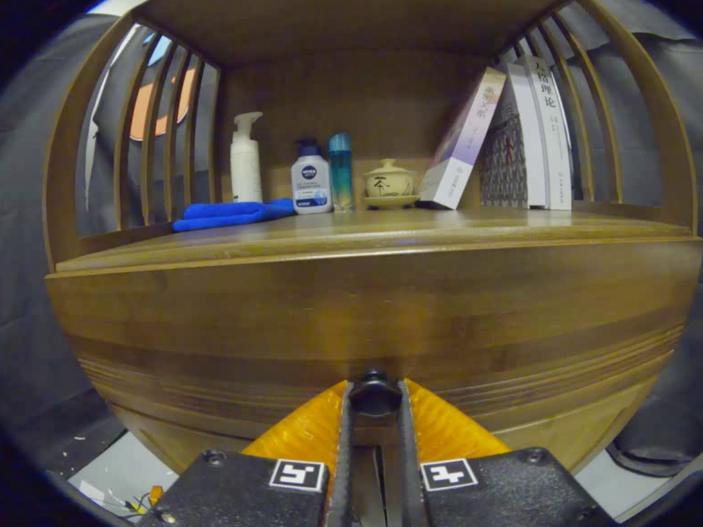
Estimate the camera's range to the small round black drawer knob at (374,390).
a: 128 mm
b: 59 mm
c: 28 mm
a: 128 mm
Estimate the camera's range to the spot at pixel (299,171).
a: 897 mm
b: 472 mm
b: 472 mm
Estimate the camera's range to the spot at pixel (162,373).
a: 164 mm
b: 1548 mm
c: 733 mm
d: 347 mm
a: 164 mm
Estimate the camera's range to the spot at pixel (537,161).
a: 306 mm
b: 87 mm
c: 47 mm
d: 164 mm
a: 306 mm
